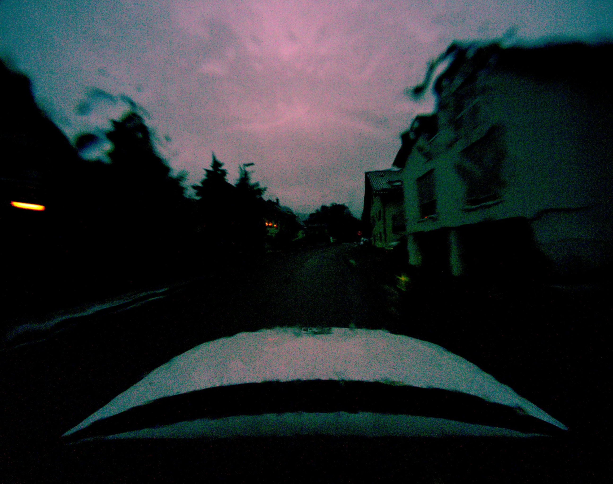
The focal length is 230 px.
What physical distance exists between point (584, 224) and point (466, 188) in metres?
3.97

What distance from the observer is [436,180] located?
10.6 m

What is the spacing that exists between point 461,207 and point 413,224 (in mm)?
4082

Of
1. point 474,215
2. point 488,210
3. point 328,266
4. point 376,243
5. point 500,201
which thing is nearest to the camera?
point 500,201

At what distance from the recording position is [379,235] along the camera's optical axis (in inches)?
1072

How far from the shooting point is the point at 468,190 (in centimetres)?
872

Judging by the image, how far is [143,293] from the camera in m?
6.67

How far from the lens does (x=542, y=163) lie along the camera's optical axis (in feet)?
19.3

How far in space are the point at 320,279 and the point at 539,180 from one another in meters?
7.31

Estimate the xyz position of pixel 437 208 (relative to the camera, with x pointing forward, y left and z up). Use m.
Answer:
(10.62, -5.85, 1.46)

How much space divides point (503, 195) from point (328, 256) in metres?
15.7

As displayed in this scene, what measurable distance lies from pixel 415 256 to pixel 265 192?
1605 centimetres

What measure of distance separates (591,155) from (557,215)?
1.40 meters

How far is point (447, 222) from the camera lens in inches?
389

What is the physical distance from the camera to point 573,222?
5.32 m

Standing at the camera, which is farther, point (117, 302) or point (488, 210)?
point (488, 210)

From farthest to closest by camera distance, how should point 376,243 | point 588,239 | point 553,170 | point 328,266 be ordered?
point 376,243
point 328,266
point 553,170
point 588,239

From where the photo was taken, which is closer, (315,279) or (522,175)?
(522,175)

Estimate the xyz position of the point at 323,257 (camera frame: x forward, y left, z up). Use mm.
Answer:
(21353, -1205, -1542)

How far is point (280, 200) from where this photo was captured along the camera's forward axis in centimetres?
4479

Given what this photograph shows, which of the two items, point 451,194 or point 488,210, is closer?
point 488,210

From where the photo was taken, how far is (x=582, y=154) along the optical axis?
5.23 m

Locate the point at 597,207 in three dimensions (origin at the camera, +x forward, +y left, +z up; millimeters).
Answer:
(5191, -6475, 733)
